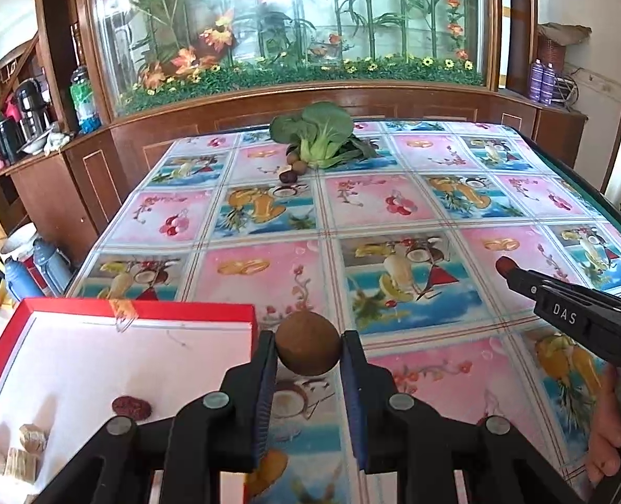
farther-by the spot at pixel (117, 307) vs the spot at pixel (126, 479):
18.3 centimetres
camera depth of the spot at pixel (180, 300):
27.8 centimetres
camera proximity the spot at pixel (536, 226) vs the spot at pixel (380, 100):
the spot at pixel (536, 226)
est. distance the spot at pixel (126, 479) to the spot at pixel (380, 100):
135.5 centimetres
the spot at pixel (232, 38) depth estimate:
103.1 centimetres
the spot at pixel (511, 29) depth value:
107.2 centimetres
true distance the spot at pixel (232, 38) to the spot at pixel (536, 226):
121.7 centimetres
